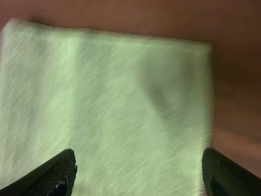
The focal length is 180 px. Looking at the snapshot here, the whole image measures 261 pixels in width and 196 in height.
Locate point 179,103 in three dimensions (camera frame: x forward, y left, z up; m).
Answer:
(0.154, -0.043, -0.005)

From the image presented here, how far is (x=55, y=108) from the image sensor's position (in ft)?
0.596

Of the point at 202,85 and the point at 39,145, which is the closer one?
the point at 202,85

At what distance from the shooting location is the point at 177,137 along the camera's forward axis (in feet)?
0.512

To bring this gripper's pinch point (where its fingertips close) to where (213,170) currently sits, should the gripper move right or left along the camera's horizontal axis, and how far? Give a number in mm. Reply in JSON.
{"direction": "right", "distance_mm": 36}

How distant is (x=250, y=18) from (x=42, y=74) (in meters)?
0.197

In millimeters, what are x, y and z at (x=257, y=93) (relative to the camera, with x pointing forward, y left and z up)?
(139, -104, 4)

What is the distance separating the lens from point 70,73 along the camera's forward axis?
0.176m

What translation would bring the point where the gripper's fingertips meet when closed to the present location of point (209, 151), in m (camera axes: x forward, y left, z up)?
(-0.008, -0.036, 0.008)

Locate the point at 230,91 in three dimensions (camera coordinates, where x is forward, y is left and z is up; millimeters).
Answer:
(144, -84, 6)

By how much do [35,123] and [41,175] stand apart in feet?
0.457

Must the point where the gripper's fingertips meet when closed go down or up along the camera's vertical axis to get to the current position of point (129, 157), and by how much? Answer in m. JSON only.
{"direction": "down", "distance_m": 0.022}

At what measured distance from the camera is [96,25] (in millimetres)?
167

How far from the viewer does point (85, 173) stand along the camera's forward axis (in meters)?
0.179

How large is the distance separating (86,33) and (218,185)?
0.521ft

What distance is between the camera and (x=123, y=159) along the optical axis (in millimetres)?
169

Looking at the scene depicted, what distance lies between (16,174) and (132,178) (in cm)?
13.2

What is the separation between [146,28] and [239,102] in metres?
0.102

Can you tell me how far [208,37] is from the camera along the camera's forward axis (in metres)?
0.146

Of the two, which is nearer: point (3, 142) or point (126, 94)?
point (126, 94)

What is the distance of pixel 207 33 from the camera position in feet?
0.477

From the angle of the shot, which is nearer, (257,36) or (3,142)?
(257,36)

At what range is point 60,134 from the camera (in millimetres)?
182

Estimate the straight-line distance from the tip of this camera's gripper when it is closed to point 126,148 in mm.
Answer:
74

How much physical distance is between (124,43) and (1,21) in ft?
0.453
